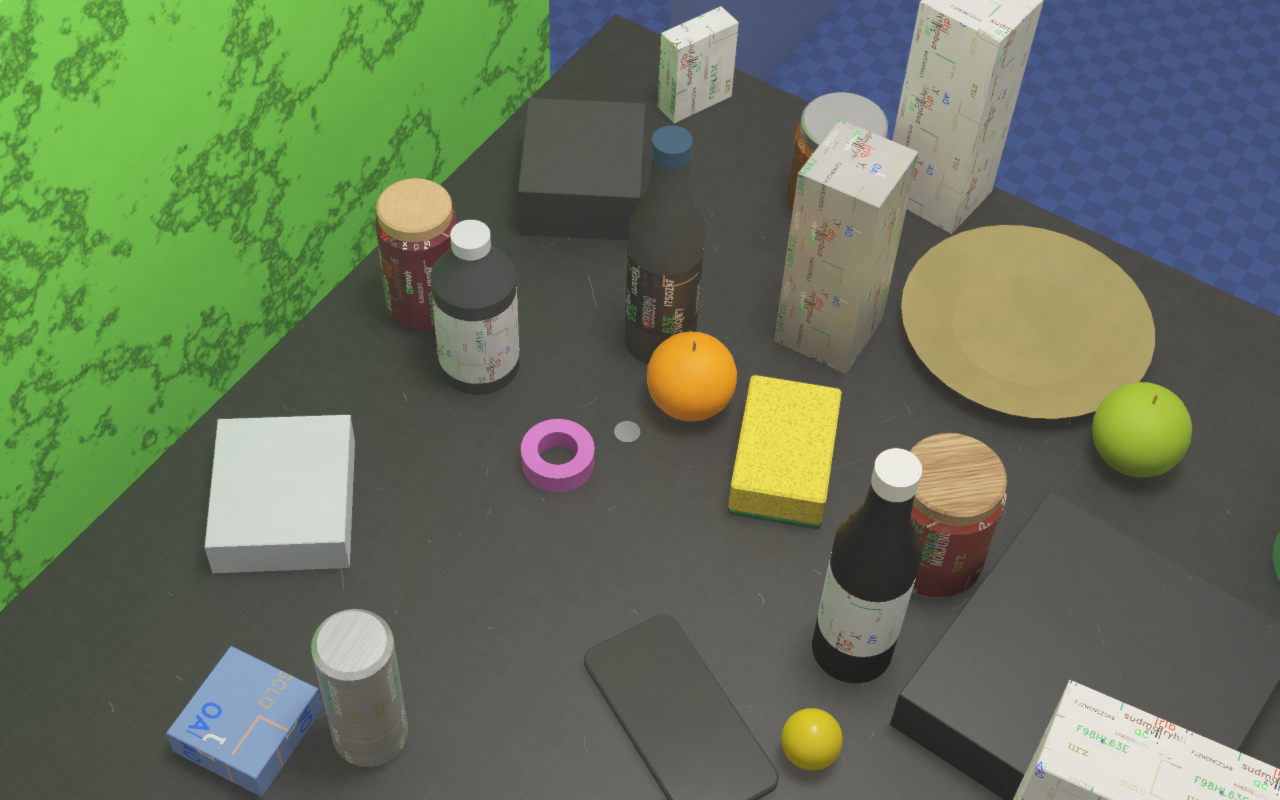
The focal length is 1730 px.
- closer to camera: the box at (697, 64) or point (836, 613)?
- point (836, 613)
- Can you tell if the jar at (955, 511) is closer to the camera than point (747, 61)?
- yes
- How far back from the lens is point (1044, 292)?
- around 1.50 m
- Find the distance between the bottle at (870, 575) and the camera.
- around 1.15 m
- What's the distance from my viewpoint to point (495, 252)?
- around 1.34 m
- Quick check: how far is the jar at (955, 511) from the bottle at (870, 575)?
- around 0.11 m
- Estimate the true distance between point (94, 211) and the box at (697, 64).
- around 0.56 m
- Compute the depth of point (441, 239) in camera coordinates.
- around 1.38 m
